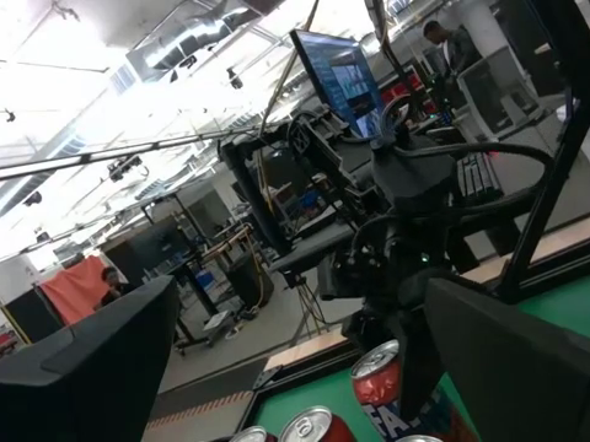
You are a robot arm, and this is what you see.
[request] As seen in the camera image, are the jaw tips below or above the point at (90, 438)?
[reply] The jaw tips appear above the point at (90, 438) in the camera image.
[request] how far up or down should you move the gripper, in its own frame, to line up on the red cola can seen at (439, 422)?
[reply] In the gripper frame, the vertical correction needed to align with the red cola can seen at (439, 422) is 19.1 cm down.
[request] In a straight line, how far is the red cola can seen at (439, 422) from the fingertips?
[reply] The straight-line distance between the gripper tips and the red cola can seen at (439, 422) is 26.5 cm.
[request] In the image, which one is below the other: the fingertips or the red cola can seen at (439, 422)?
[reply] In the image, the red cola can seen at (439, 422) is below the fingertips.
